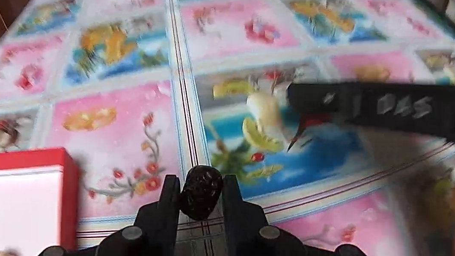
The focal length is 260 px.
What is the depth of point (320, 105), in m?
0.144
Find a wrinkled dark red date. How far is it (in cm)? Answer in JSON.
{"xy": [202, 190], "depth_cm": 11.4}
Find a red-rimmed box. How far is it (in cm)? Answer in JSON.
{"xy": [16, 202], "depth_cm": 16.5}
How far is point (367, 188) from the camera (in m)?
0.160
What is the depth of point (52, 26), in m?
0.358
